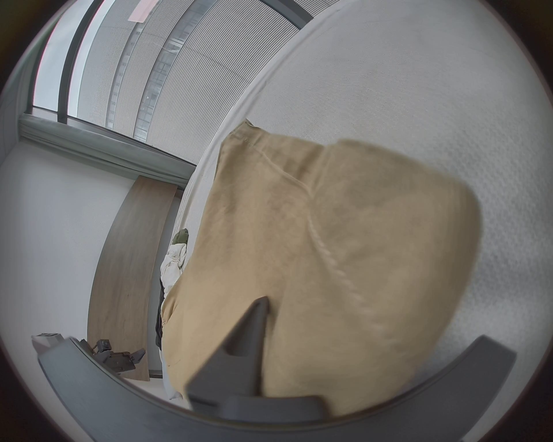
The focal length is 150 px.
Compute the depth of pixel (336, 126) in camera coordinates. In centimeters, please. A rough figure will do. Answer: About 9 centimeters from the camera.
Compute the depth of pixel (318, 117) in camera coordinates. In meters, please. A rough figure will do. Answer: Pixel (318, 117) sits about 0.10 meters away.
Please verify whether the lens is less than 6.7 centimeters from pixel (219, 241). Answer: No.
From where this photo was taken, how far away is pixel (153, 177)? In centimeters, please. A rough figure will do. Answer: 106 centimeters or so.
